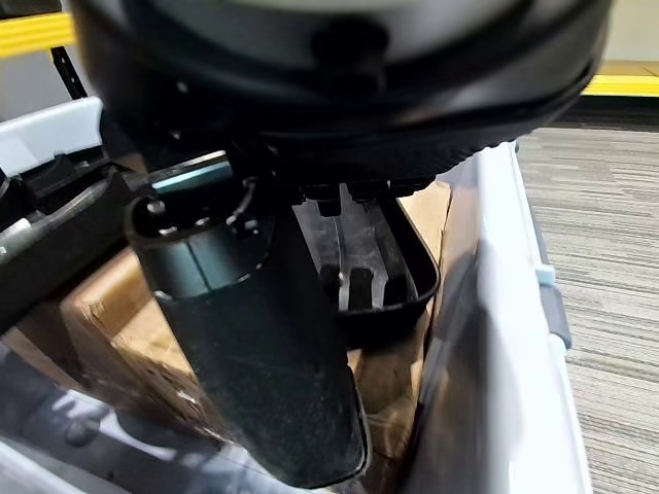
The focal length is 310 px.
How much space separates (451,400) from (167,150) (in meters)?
0.165

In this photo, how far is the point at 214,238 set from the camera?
0.060 m

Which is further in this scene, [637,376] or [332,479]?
[637,376]

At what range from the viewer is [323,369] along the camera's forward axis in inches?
3.29

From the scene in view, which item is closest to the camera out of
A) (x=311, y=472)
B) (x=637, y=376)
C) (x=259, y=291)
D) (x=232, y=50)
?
(x=232, y=50)

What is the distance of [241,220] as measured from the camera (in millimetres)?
62

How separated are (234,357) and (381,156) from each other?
0.056 meters

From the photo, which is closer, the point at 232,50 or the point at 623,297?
the point at 232,50

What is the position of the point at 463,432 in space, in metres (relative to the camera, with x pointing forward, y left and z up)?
(0.141, -0.062, -0.080)

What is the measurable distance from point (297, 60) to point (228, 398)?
7.4 centimetres

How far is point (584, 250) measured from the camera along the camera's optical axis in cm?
80.7

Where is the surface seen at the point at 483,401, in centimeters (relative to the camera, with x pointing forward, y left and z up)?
(13.3, -6.7, -6.2)

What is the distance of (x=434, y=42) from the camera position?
46 mm

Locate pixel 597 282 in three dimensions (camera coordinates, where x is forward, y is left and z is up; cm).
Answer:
(73.3, -64.2, -5.9)

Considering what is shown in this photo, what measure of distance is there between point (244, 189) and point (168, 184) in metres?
0.015

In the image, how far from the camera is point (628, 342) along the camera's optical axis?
61.8 centimetres

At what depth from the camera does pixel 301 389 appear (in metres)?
0.081

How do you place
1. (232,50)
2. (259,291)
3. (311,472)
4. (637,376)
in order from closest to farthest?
(232,50) → (259,291) → (311,472) → (637,376)

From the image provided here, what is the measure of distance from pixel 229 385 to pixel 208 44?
2.72 inches

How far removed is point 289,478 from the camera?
3.72 inches

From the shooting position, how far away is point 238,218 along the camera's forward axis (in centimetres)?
6.1

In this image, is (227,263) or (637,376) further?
(637,376)

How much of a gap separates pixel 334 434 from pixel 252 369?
0.122 feet
